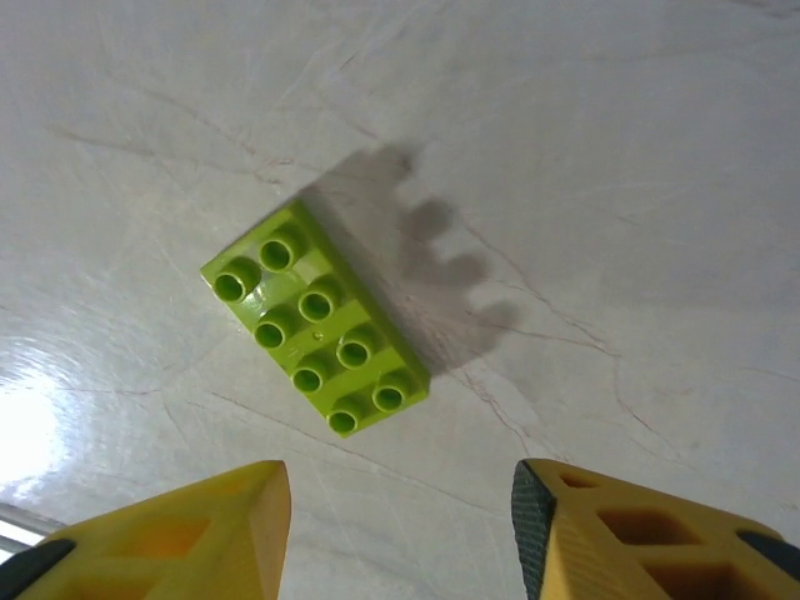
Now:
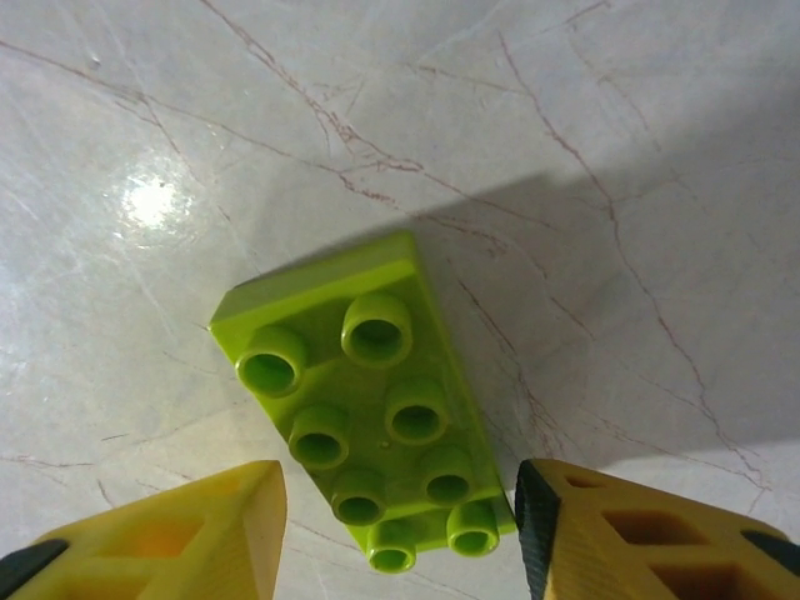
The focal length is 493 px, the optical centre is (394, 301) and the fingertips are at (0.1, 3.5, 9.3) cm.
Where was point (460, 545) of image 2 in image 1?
[382, 401]
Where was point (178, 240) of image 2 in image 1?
[181, 227]
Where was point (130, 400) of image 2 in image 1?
[173, 338]
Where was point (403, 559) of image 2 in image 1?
[352, 424]
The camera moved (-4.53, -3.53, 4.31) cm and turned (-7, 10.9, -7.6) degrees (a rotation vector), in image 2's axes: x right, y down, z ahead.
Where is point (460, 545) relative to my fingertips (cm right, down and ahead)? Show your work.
Match in image 1: (382, 401)
Lens distortion: small
Without the rotation = (382, 401) rotated by (7, -10.9, 7.6) degrees = (278, 332)
Parallax in y = 332 - 545 = -213 px
Pixels from centre = 332 - 301 = 31 px
Depth = (focal length * move down - pixels from centre * move ahead) / parallax = (493 * (-3.53) - 31 * 4.31) / (-213) = (-1740.29 - 133.61) / (-213) = -1873.9 / (-213) = 8.8 cm
Right of the camera = (x - centre x) * depth / focal length = (460 - 394) * 8.8 / 493 = 1.2 cm
Down from the camera = (y - centre y) * depth / focal length = (545 - 301) * 8.8 / 493 = 4.4 cm
From the fingertips = (right, down, depth) - fingertips = (1.2, 4.4, 8.8) - (0.1, 3.5, 9.3) = (1.1, 0.9, -0.5) cm
Between the fingers? yes
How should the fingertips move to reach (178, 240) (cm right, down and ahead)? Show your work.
Match in image 1: (181, 227)
Lens distortion: small
Without the rotation = (181, 227) rotated by (7, -10.9, 7.6) degrees = (67, 113)
Parallax in y = 113 - 240 = -127 px
Pixels from centre = 113 - 301 = -188 px
Depth = (focal length * move down - pixels from centre * move ahead) / parallax = (493 * (-3.53) - (-188) * 4.31) / (-127) = (-1740.29 - (-810.28)) / (-127) = -930.01 / (-127) = 7.3 cm
Right of the camera = (x - centre x) * depth / focal length = (178 - 394) * 7.3 / 493 = -3.2 cm
Down from the camera = (y - centre y) * depth / focal length = (240 - 301) * 7.3 / 493 = -0.9 cm
From the fingertips = (right, down, depth) - fingertips = (-3.2, -0.9, 7.3) - (0.1, 3.5, 9.3) = (-3.3, -4.4, -2.0) cm
Between the fingers? no
